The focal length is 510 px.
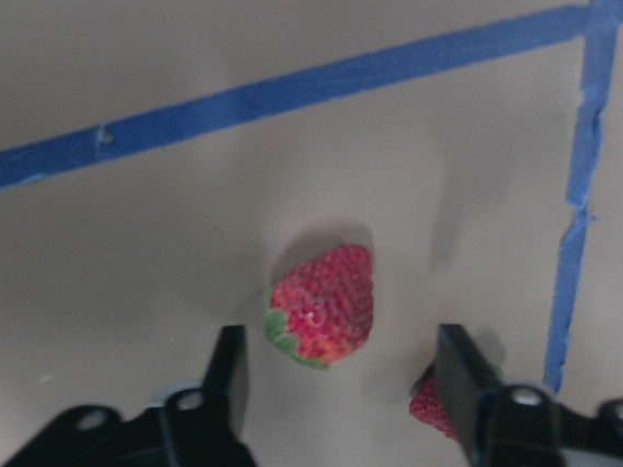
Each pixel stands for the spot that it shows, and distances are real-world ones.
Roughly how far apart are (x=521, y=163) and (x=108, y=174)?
12.2 cm

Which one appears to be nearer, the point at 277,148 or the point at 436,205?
the point at 277,148

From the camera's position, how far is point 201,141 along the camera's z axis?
13.4 centimetres

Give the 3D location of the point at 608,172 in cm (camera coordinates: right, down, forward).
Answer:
(9.9, -2.0, 16.9)

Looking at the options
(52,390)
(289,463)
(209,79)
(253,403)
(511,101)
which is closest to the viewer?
(209,79)

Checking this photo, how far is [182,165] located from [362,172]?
52 millimetres

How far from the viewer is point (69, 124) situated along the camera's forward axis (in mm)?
125

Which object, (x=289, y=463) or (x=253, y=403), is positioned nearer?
(x=253, y=403)

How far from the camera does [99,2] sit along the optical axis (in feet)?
0.37

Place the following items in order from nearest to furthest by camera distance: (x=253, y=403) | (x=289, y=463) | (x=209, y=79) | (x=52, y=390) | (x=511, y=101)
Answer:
(x=209, y=79)
(x=511, y=101)
(x=52, y=390)
(x=253, y=403)
(x=289, y=463)

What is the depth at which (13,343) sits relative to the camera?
156mm

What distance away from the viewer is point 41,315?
153 millimetres

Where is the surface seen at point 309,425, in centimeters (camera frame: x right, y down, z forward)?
(-0.1, 7.8, 20.7)

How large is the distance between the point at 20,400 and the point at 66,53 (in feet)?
0.39

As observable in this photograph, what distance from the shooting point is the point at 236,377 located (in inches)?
5.02

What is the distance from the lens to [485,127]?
150 millimetres

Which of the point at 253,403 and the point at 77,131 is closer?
the point at 77,131

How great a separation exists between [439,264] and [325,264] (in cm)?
4.6

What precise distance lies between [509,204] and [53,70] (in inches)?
5.43

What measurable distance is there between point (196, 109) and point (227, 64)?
14 millimetres

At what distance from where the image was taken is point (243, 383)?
0.14m

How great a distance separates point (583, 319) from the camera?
0.682ft

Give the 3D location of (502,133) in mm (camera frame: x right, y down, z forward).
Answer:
(57, -30, 152)
